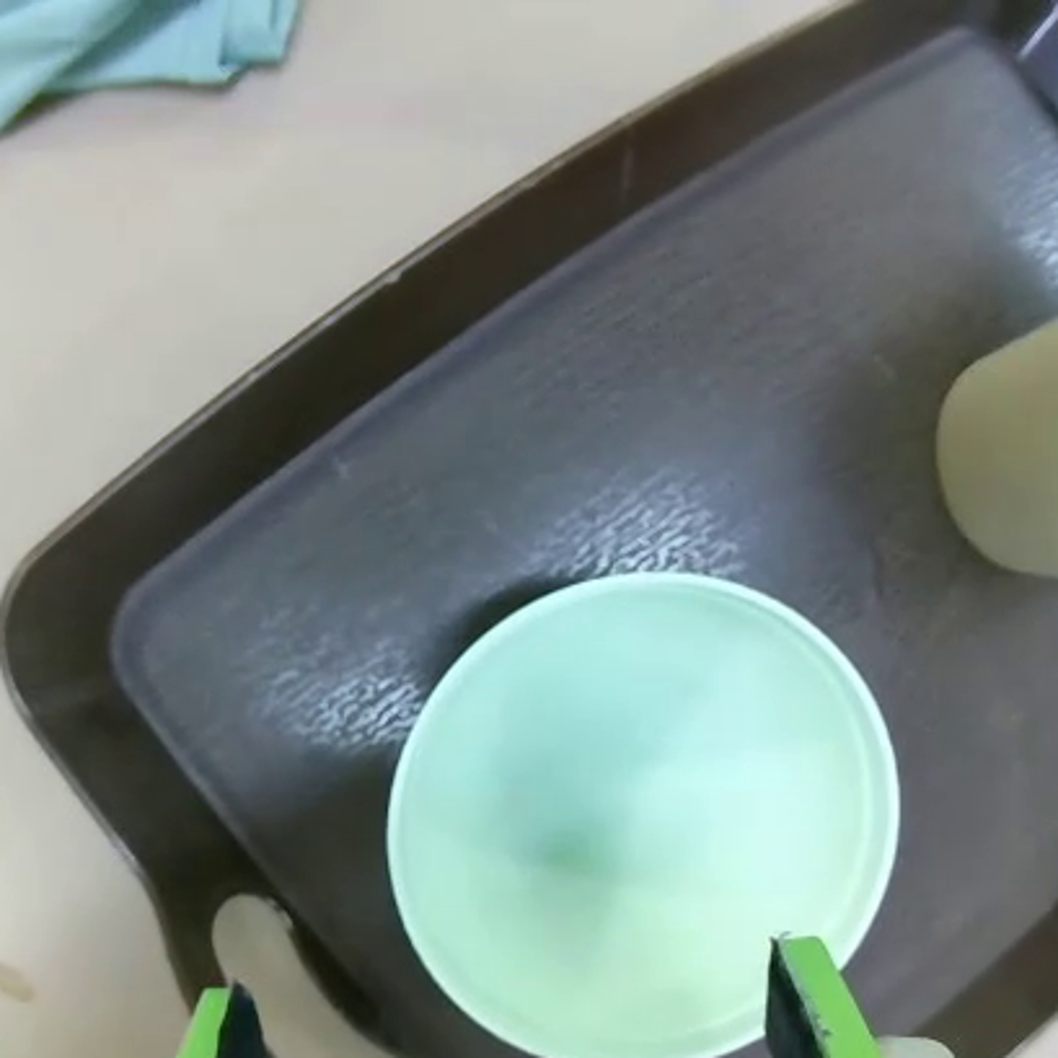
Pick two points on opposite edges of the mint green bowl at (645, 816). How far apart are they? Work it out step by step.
Actual size: about 11.9 cm
Edges: (443, 991), (837, 648)
Size in the image = sqrt((837 - 443)^2 + (991 - 648)^2) = 522 px
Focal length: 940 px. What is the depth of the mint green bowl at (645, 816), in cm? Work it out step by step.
Depth = focal length * actual size / size in the image = 940 * 11.9 / 522 = 21.4 cm
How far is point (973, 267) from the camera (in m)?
0.26
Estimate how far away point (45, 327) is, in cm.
22.7
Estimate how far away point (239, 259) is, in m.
0.23
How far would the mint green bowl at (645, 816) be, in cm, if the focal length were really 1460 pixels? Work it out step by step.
Depth = focal length * actual size / size in the image = 1460 * 11.9 / 522 = 33.3 cm
